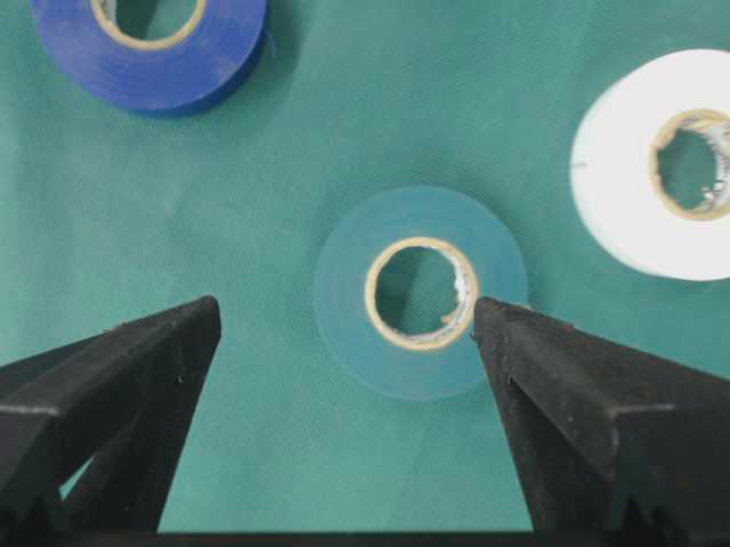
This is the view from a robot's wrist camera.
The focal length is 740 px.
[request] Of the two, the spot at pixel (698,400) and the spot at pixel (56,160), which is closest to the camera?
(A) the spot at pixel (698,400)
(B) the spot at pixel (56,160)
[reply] A
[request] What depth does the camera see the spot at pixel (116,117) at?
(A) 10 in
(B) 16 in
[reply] A
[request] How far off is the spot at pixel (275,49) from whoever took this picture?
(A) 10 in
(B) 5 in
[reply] A
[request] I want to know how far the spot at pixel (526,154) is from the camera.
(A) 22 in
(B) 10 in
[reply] B
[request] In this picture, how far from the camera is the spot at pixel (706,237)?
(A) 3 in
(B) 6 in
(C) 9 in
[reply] C
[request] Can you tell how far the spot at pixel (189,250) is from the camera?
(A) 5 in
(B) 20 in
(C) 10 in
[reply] C
